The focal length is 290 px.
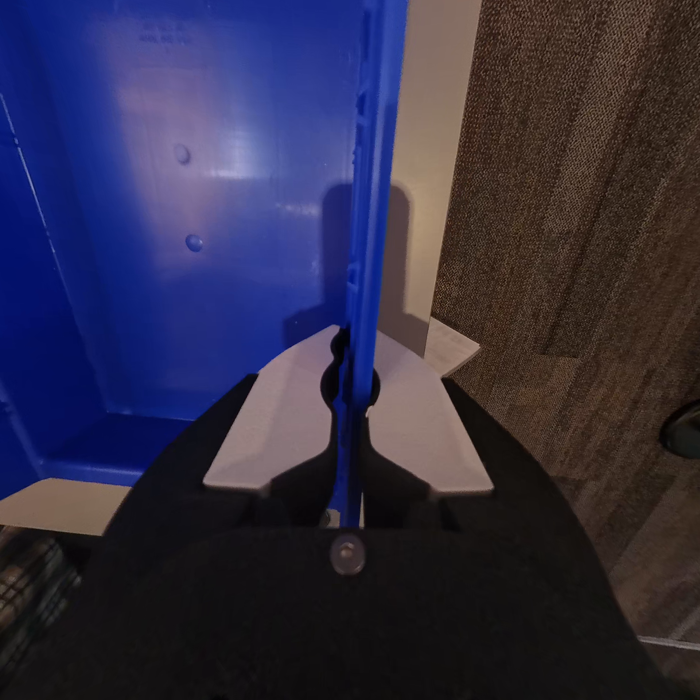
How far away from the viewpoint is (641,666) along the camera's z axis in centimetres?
4.1

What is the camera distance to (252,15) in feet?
0.43

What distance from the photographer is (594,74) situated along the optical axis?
68.2cm

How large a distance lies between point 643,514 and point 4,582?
185.5 centimetres

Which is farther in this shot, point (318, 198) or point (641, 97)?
point (641, 97)

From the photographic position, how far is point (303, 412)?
3.19 inches

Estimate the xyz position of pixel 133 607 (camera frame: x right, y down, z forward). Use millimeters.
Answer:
(-32, 37, 43)

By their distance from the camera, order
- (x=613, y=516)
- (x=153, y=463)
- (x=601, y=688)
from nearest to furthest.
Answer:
(x=601, y=688) → (x=153, y=463) → (x=613, y=516)

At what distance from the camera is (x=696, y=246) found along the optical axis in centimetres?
80.2

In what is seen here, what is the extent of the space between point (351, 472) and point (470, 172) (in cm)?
90.4

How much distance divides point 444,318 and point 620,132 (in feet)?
1.99

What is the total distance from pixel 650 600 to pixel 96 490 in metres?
2.27

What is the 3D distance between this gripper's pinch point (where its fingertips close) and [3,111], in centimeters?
21.2

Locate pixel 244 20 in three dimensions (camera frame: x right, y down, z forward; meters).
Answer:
(-0.047, -0.147, 0.131)

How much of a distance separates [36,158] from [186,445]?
20.3cm

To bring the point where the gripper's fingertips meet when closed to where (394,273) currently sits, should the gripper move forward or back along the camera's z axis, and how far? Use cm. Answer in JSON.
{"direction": "forward", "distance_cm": 3.0}

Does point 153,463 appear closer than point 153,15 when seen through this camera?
Yes

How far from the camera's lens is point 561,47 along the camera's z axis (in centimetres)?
66.9

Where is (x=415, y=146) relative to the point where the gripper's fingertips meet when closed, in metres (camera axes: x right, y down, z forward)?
(0.033, -0.092, 0.003)

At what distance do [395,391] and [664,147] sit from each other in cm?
111.5

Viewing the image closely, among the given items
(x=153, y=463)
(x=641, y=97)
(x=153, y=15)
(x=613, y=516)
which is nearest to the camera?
(x=153, y=463)

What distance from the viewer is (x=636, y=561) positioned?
1.30 meters

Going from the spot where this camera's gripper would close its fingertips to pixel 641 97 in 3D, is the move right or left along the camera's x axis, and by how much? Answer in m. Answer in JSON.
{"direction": "right", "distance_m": 0.685}

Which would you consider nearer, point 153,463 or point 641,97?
point 153,463

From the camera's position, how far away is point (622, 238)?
809mm

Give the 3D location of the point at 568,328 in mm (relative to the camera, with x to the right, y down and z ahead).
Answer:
(684, -68, 920)

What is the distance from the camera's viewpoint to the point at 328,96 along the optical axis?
0.14 metres
